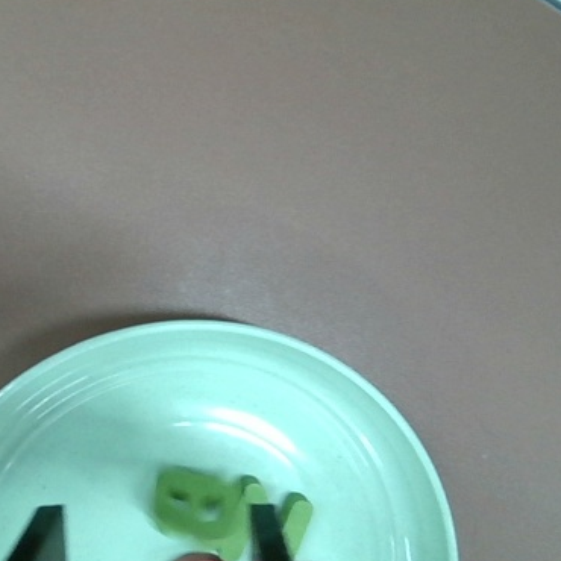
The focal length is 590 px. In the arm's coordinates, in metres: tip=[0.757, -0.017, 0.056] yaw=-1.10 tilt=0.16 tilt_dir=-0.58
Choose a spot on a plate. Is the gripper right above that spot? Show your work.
Plate: pixel (41, 437)
Spot straight below the gripper: (143, 477)
Offset right in the picture ≈ -0.036 m
Offset up in the picture ≈ 0.017 m
Picture right, in the arm's axes = (cos(yaw), sin(yaw)) = (cos(-1.10), sin(-1.10)) = (0.454, -0.891)
Picture up, in the arm's axes = (-sin(yaw), cos(yaw)) = (0.891, 0.454)
Move = offset right × picture right + offset up × picture up = -0.036 × (0.454, -0.891) + 0.017 × (0.891, 0.454) = (-0.001, 0.040) m
Target = tip + move = (0.757, -0.017) + (-0.001, 0.040) = (0.756, 0.023) m
Distance to move = √((-0.001)² + 0.040²) = 0.040 m
Lined up (within 0.02 m)? 0.040 ≥ 0.02, so no
